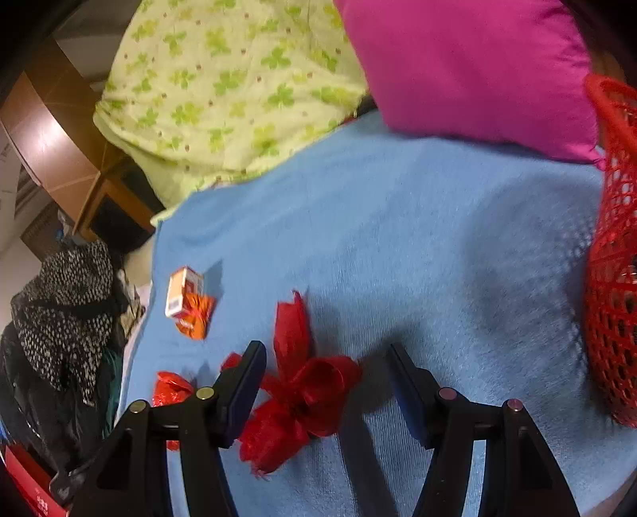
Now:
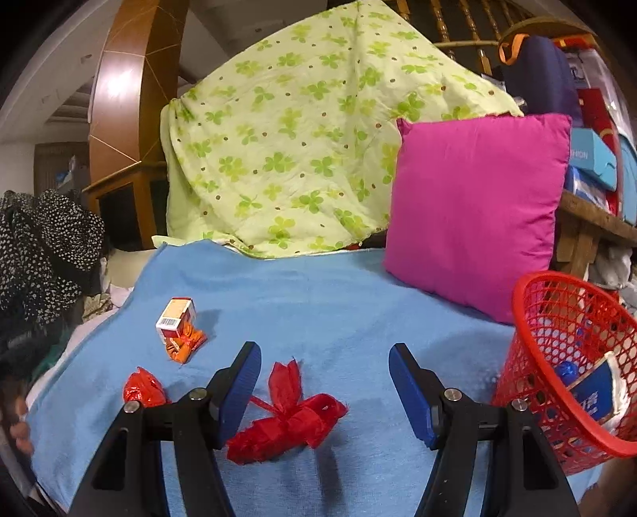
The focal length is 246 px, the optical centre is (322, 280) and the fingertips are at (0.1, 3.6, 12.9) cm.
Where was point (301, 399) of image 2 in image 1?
[313, 351]
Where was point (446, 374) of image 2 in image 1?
[512, 252]
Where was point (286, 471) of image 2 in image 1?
[311, 460]
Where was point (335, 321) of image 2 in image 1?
[341, 215]
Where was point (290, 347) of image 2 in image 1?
[294, 273]
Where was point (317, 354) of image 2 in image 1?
[327, 270]
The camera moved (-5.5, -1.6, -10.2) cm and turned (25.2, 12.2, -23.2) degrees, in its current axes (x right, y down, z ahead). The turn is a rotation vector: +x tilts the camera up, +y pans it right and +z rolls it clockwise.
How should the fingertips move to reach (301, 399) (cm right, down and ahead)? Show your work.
Match in image 1: (313, 351)
Lens distortion: small
Without the rotation = (313, 351) rotated by (-25.2, -12.2, 23.2) degrees = (186, 474)
Shift in x = 186 - 301 = -115 px
Pixels from centre = 186 - 322 = -136 px
Depth = (focal length * move right - pixels from centre * move ahead) / shift = (246 * (-5.5) - (-136) * (-10.2)) / (-115) = (-1353 - 1387.2) / (-115) = -2740.2 / (-115) = 23.8 cm
Right of the camera ≈ -2.2 cm
Down from the camera ≈ 12.6 cm
From the fingertips = (right, down, depth) - fingertips = (-2.2, 12.6, 23.8) - (0.1, 3.6, 12.9) = (-2.3, 9.0, 10.9) cm
Between the fingers? no
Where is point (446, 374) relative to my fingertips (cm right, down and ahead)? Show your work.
Match in image 1: (512, 252)
Lens distortion: too large to triangulate
Estimated depth ≈ 26.6 cm
Right of the camera ≈ 15.6 cm
Down from the camera ≈ 11.8 cm
From the fingertips = (right, down, depth) - fingertips = (15.6, 11.8, 26.6) - (0.1, 3.6, 12.9) = (15.5, 8.2, 13.7) cm
Between the fingers? no
